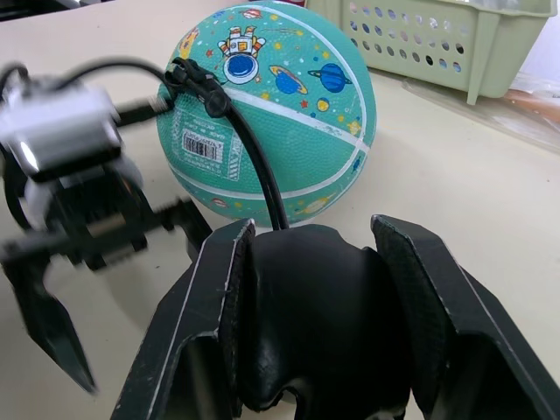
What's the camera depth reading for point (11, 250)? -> 17 centimetres.
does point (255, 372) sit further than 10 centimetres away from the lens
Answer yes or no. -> No.
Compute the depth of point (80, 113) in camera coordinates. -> 15 centimetres.
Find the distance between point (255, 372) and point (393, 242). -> 4 centimetres.
